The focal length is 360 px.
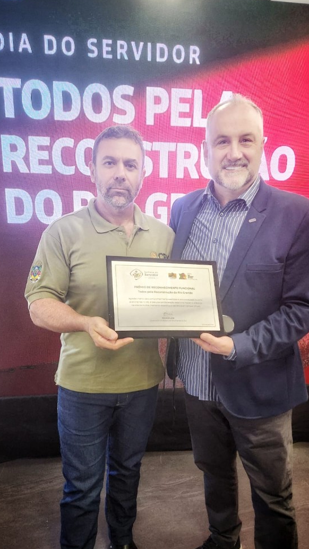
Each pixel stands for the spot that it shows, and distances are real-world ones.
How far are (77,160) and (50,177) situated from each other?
0.68ft

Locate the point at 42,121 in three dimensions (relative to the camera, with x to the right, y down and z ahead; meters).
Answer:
(-0.70, -0.96, 2.27)

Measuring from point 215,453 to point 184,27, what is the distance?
247 centimetres

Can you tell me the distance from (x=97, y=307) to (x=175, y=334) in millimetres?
365

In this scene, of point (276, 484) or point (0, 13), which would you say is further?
point (0, 13)

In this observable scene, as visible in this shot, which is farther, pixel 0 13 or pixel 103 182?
pixel 0 13

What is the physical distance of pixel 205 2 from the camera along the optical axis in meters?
2.27

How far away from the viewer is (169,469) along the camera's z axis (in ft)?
8.11

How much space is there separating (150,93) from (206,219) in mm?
1201

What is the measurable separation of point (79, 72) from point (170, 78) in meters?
0.58

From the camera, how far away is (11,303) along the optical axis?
2.42m

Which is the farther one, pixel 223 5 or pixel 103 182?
pixel 223 5

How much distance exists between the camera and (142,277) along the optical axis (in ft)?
4.48

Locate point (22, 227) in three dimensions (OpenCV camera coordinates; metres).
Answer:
(-0.86, -0.31, 2.36)

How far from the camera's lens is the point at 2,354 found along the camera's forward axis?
8.08 ft

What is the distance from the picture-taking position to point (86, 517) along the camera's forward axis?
1491mm

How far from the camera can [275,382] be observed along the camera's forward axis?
144cm

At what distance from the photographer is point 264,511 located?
1.46m

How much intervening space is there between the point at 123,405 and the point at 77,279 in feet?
1.85

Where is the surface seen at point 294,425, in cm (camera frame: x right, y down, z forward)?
(105, 114, 276)

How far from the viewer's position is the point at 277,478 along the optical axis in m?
1.43
